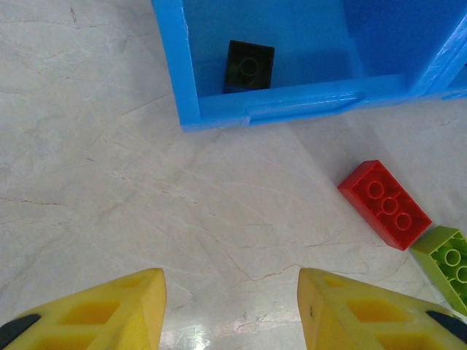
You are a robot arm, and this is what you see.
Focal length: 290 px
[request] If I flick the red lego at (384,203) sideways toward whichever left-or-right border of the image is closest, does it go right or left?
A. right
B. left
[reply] A. right
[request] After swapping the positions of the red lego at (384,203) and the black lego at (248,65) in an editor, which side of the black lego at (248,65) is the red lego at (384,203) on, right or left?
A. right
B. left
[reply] B. left
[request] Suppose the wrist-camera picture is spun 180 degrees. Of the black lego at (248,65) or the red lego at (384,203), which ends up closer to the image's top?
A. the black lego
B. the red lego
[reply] B. the red lego
